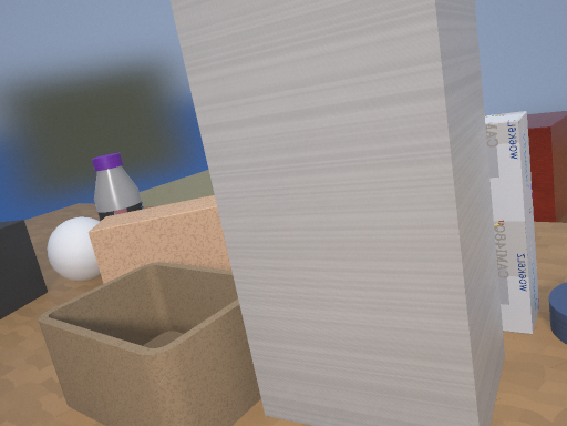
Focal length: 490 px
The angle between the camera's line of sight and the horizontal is 14 deg.
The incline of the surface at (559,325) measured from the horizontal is 90 deg.
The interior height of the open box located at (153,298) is 6 centimetres.
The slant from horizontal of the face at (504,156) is 90 deg.
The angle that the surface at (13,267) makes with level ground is 90 deg.
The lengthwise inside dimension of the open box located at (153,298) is 12 centimetres.
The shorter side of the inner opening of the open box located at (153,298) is 9 centimetres.
